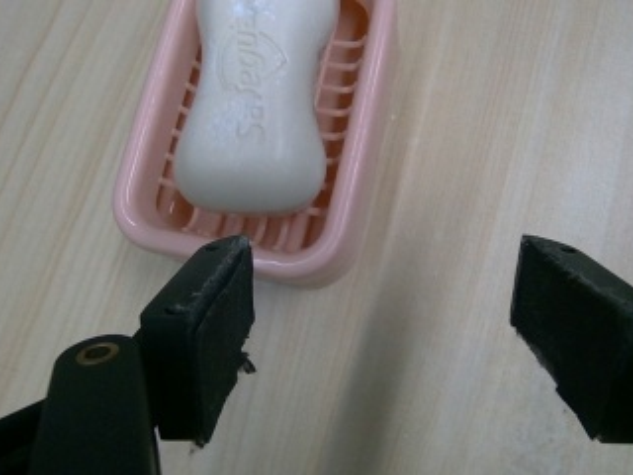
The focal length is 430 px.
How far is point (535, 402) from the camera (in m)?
0.155
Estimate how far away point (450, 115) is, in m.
0.176
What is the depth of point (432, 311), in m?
0.164
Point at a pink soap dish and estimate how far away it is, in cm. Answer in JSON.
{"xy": [169, 232], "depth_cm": 14.7}
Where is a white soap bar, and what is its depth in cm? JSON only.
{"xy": [252, 153], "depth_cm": 13.1}
